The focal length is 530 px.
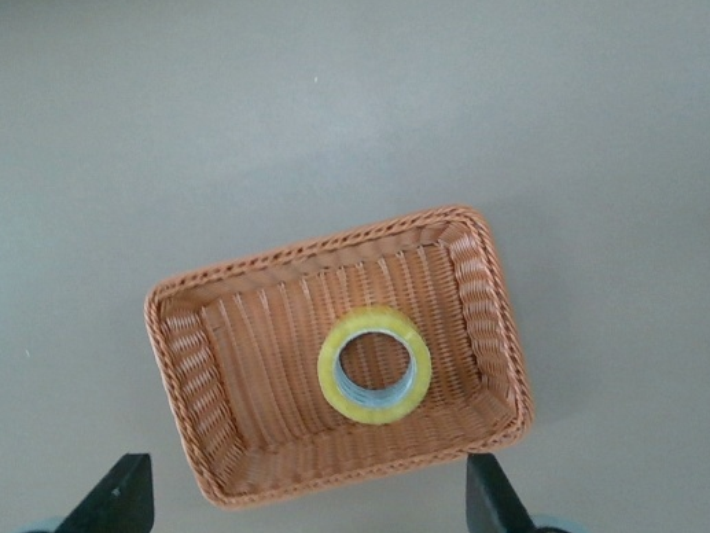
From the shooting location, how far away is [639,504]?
58.1cm

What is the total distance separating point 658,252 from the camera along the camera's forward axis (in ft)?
1.830

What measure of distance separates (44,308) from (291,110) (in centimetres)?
34.7

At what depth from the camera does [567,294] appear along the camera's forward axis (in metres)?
0.564

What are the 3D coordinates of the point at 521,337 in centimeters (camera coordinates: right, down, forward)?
(17.7, 7.5, 57.0)

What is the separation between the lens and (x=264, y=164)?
0.559 metres

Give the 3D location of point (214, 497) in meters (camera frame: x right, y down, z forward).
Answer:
(-0.139, 0.229, 0.523)

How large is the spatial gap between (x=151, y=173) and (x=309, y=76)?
19.7cm

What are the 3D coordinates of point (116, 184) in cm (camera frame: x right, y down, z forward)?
(-25.6, -8.8, 56.3)

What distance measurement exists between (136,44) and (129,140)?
0.100 m

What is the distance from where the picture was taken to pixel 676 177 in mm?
551

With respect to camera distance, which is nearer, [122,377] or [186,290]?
[186,290]

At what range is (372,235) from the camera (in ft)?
1.645

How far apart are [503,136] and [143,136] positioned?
0.378 meters

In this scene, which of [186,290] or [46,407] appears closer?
[186,290]

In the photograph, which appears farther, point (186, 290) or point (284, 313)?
point (284, 313)

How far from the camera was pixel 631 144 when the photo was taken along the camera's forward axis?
54.9 centimetres

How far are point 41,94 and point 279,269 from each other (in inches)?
12.62

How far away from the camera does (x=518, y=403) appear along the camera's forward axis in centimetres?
51.1

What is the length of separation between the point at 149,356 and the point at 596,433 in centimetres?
49.3

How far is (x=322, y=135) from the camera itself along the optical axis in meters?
0.555
